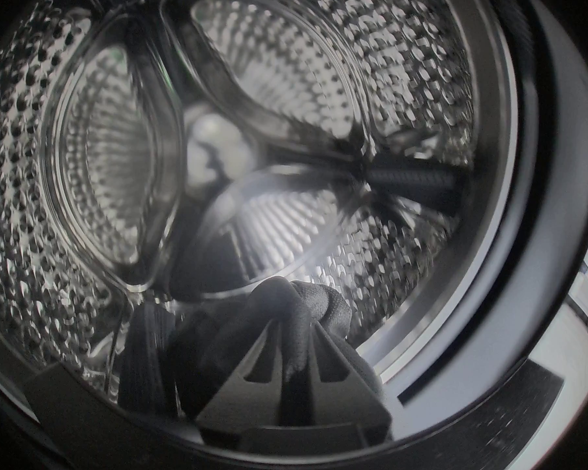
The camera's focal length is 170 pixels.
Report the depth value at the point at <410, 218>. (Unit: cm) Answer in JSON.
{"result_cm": 22.6}
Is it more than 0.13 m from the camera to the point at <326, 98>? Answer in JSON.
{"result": true}
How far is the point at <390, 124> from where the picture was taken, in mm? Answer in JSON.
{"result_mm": 212}
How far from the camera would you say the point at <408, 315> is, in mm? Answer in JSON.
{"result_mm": 119}
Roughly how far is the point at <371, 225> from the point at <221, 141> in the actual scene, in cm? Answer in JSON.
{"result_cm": 25.8}
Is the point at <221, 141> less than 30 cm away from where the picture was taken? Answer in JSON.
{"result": true}
